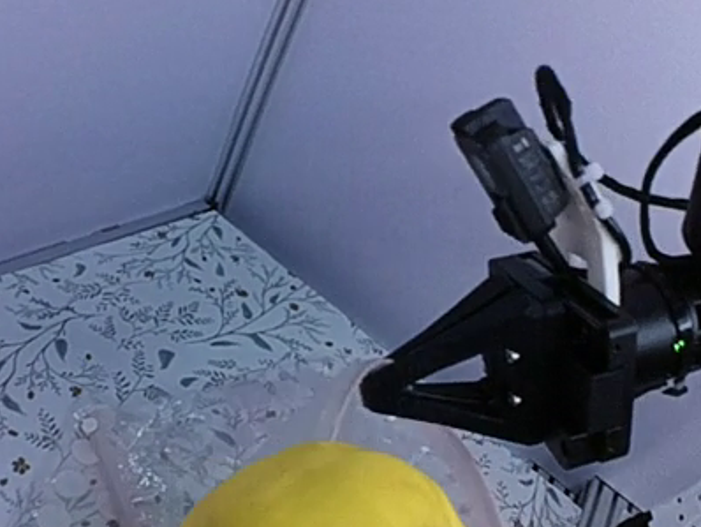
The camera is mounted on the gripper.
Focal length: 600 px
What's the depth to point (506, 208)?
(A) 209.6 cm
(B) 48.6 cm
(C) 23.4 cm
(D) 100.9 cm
(C)
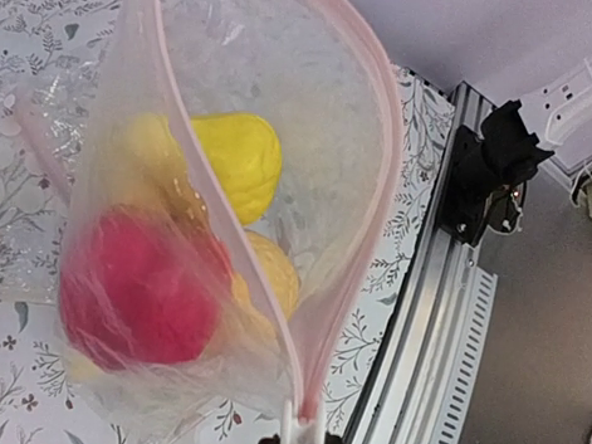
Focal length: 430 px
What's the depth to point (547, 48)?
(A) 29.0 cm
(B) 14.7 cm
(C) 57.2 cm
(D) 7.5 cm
(C)
